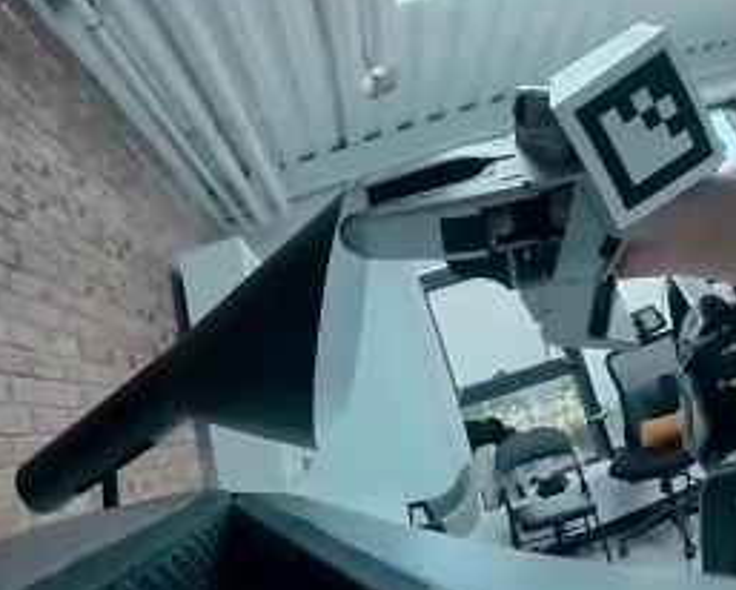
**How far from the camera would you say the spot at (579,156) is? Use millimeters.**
Around 190mm.

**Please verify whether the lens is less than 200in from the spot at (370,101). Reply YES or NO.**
YES

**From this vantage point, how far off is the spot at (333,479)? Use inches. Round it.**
98in or so.

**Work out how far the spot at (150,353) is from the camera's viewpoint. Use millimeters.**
Approximately 1262mm.

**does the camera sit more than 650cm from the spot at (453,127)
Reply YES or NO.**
NO

